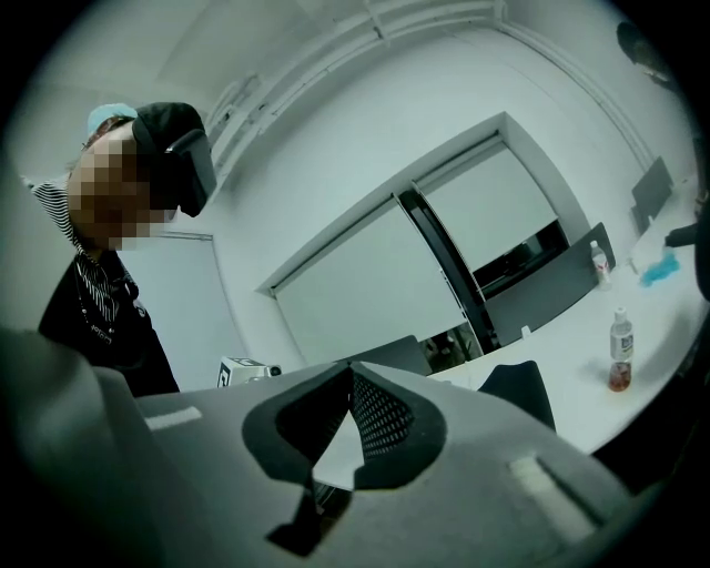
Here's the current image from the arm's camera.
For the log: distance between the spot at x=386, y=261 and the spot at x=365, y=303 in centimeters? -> 29 cm
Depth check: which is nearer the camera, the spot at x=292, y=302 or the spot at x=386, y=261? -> the spot at x=386, y=261
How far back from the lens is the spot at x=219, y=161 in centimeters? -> 101 cm
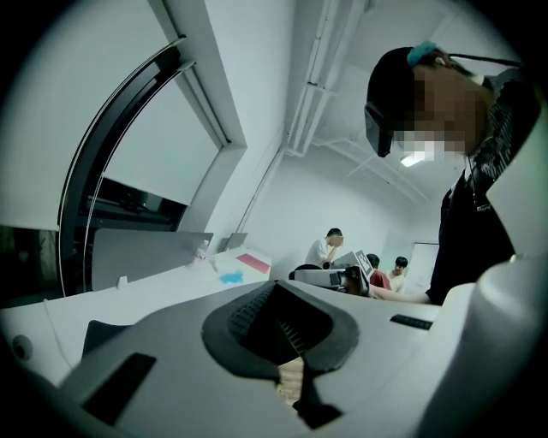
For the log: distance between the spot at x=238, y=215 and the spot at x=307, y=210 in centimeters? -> 117 cm
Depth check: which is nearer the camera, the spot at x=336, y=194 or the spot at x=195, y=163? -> the spot at x=195, y=163
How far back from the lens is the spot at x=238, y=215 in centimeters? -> 158 cm
